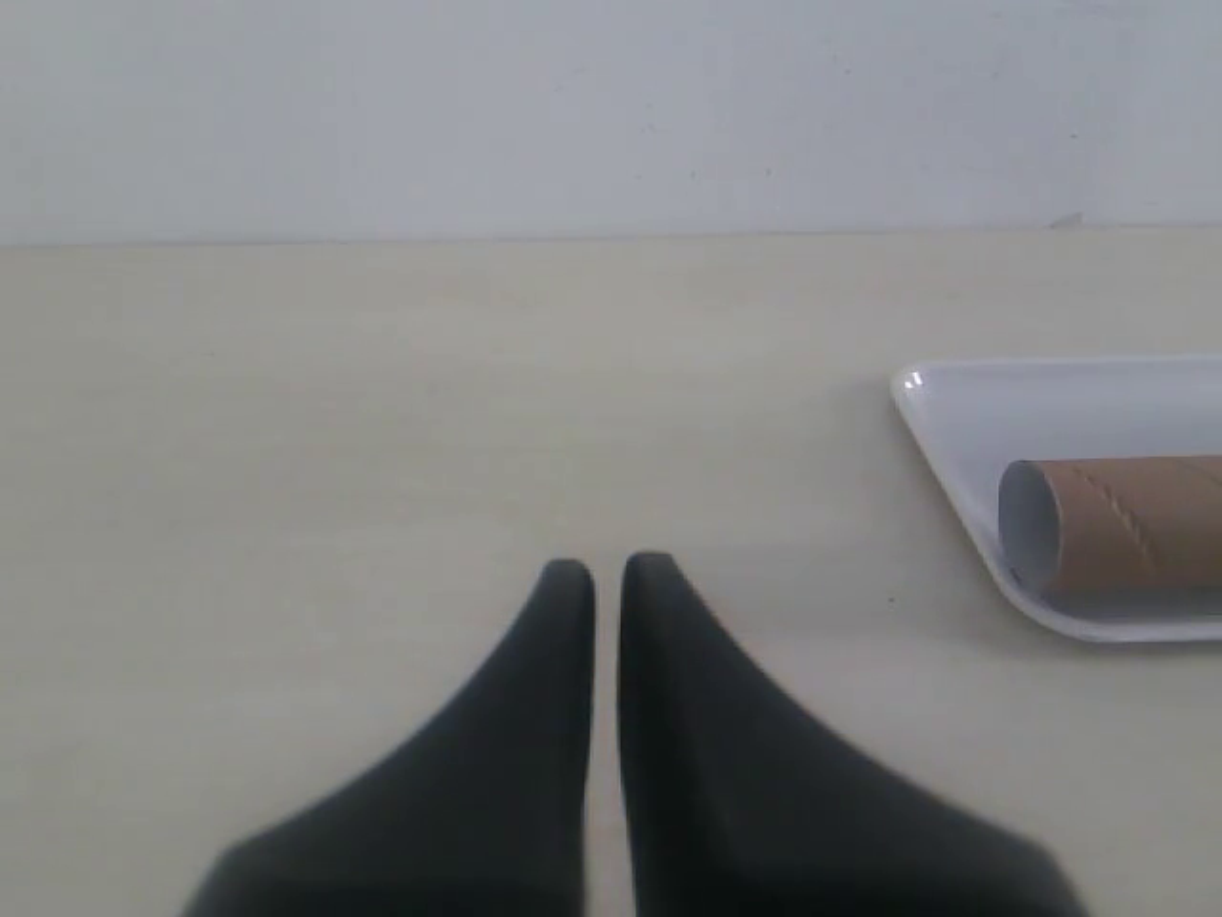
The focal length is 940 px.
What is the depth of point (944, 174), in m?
0.664
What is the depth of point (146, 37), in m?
0.587
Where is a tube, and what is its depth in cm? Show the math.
Pixel: (1125, 520)
Endpoints: (1109, 460), (1113, 592)
Apparent span = sqrt((1113 - 1109)^2 + (592 - 460)^2) = 132 px
True span ≈ 4.9 cm
Distance = focal length * true span / apparent span = 940 * 4.9 / 132 = 34.9 cm
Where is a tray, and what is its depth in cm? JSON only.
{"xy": [1070, 411], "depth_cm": 48.2}
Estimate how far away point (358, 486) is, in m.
0.438
